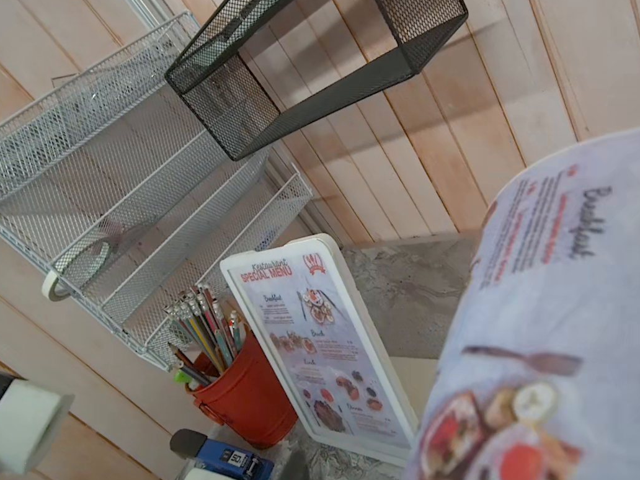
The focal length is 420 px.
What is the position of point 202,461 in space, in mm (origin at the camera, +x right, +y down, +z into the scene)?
(-139, 252, 530)

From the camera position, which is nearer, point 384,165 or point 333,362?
point 333,362

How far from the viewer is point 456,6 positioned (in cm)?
37.3

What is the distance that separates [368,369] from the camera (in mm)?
348

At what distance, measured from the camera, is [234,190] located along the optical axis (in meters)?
0.649

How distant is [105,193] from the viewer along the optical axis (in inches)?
24.87

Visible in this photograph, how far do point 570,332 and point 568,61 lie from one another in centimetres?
41.6

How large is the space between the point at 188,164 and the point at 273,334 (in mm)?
293

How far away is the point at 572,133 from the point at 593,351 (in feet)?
1.467

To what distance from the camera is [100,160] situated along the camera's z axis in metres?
0.629

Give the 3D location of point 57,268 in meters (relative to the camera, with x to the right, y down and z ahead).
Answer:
(-0.290, 0.030, 0.503)

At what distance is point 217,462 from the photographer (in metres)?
0.510

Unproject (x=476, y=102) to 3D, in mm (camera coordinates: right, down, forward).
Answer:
(189, -155, 478)

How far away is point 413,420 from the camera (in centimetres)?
35.3

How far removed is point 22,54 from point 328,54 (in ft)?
1.378

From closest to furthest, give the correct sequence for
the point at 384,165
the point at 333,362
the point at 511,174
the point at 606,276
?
1. the point at 606,276
2. the point at 333,362
3. the point at 511,174
4. the point at 384,165

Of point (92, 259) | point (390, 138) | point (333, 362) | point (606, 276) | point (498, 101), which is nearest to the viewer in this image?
point (606, 276)

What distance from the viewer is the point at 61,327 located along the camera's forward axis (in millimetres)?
608

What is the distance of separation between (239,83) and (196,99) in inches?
2.87

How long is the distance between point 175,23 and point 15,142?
0.250 m

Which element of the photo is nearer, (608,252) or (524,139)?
(608,252)

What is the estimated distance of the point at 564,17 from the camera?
366 millimetres

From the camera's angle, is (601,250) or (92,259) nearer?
(601,250)
